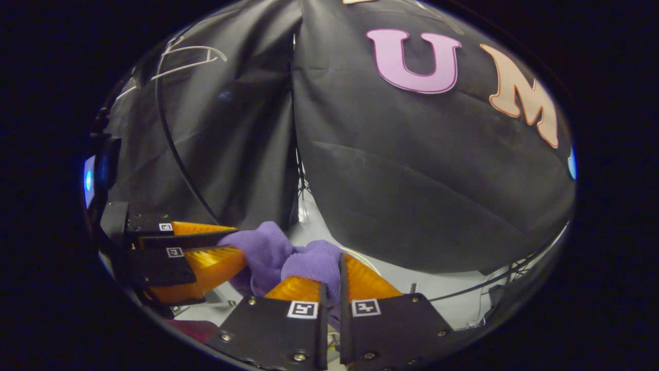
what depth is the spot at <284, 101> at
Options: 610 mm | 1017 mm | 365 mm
610 mm
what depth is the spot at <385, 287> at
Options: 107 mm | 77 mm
77 mm
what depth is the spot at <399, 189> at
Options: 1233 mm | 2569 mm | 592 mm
592 mm
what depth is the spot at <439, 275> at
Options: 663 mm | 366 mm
663 mm
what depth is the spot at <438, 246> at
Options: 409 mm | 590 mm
590 mm
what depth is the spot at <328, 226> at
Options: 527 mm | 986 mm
986 mm
